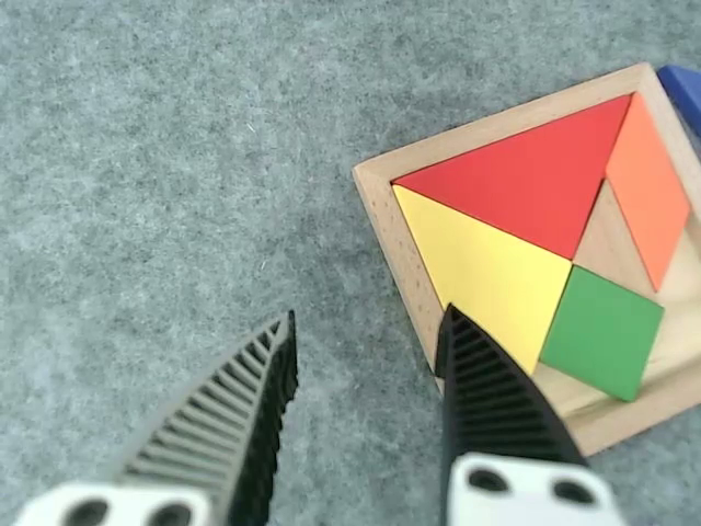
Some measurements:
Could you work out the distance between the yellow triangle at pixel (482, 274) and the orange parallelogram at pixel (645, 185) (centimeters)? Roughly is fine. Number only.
6
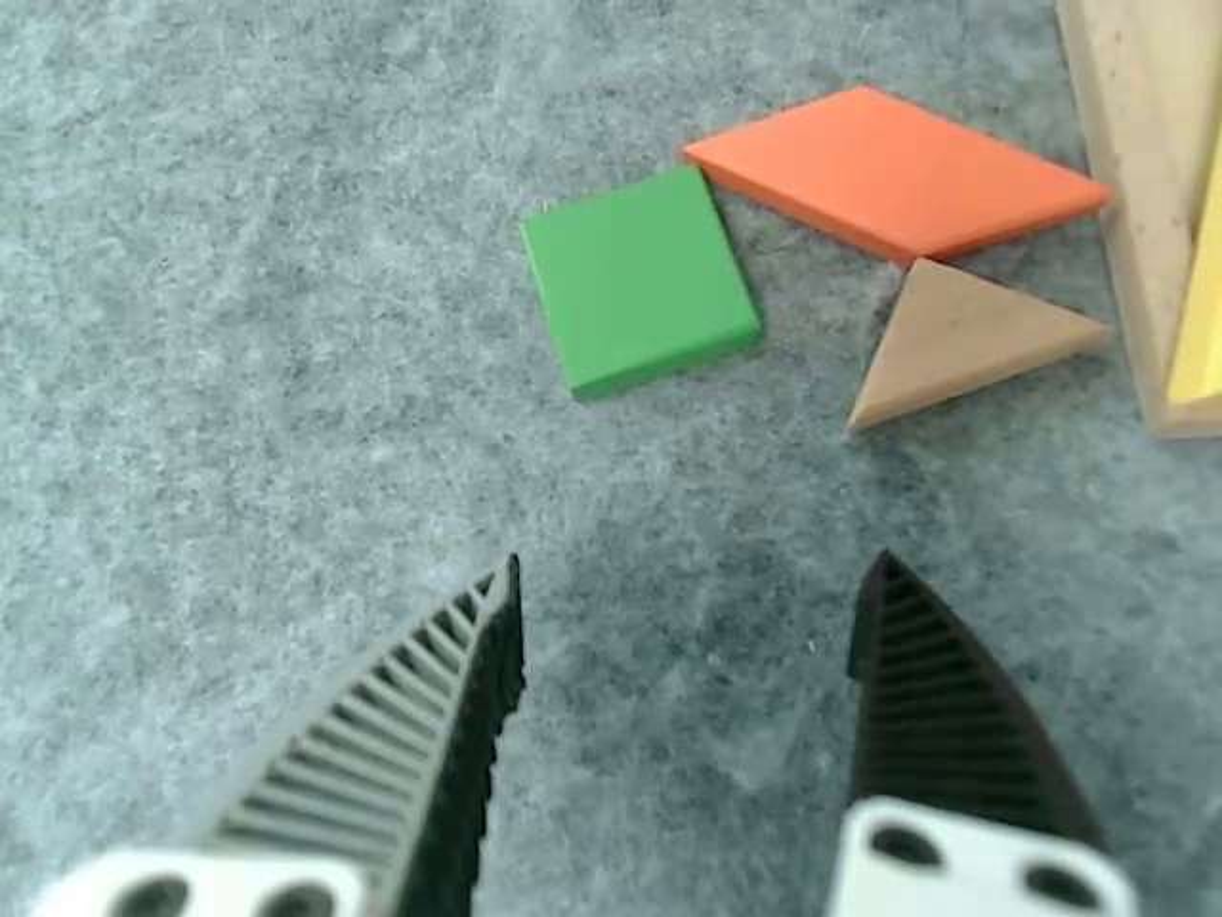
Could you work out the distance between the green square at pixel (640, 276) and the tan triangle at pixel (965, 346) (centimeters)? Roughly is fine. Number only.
5
